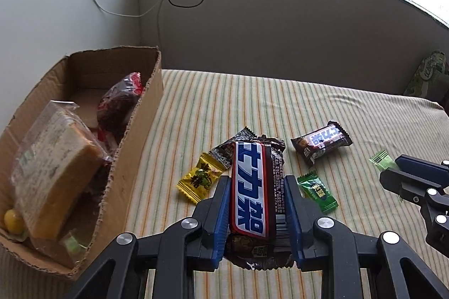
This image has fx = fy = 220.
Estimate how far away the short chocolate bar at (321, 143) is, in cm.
25.4
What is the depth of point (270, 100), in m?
0.298
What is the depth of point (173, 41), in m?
0.633
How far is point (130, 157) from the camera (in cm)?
16.2
